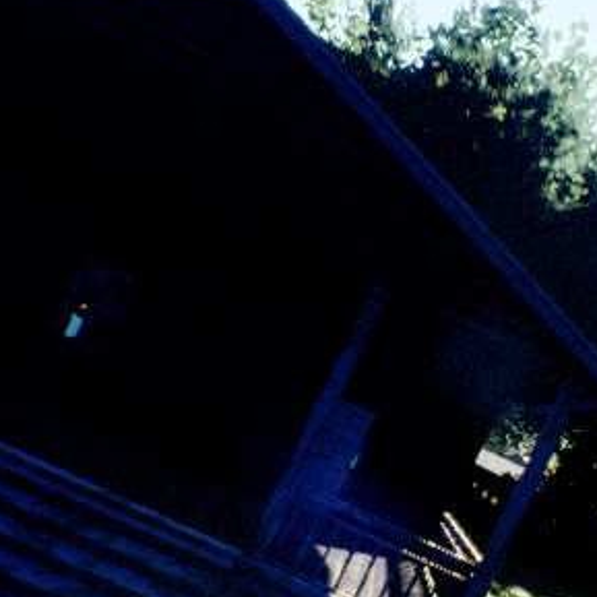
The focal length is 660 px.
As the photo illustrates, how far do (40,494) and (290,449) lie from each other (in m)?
5.40

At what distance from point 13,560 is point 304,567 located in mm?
3263

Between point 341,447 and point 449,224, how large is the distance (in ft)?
19.3

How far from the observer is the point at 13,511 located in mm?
7670

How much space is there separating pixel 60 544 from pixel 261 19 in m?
6.06

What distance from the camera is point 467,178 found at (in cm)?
4072

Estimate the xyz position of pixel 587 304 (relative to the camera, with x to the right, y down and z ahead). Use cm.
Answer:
(1701, 18, 3733)

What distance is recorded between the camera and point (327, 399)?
748 centimetres

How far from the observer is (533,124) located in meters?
42.1

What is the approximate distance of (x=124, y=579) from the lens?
21.7 ft

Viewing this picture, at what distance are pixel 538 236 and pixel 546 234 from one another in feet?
1.72

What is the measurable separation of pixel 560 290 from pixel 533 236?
15.1ft

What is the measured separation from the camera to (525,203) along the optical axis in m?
43.3

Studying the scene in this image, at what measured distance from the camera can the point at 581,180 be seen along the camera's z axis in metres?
41.6

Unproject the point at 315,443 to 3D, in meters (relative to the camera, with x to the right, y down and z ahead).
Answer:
(0.19, 1.63, 7.40)

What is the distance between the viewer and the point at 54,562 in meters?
6.96

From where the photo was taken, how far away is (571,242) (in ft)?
127

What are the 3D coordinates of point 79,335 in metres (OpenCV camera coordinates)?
(-5.64, 1.15, 19.16)
